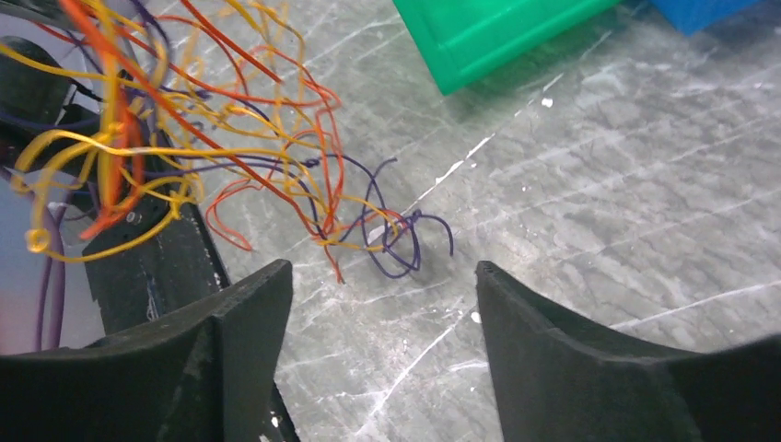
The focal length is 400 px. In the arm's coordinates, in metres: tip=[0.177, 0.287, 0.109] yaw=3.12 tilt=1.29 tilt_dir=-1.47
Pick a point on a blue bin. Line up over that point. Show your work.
Blue bin: pixel (693, 20)
Where the gripper would land: (456, 311)
Error right in the image ≈ 0.142 m
Error up in the image ≈ 0.132 m
Image right, in the arm's axes = (cos(yaw), sin(yaw)) = (cos(3.12), sin(3.12)) = (-1.000, 0.022)
Image up, in the arm's axes = (-sin(yaw), cos(yaw)) = (-0.022, -1.000)
Move = error right · image right + error up · image up = 0.142 · (-1.000, 0.022) + 0.132 · (-0.022, -1.000) = (-0.145, -0.129) m
New position = tip + move = (0.177, 0.287) + (-0.145, -0.129) = (0.032, 0.158) m
Distance to move = √((-0.145)² + (-0.129)²) = 0.194 m
Lined up before moving (within 0.02 m)? 0.194 ≥ 0.02, so no
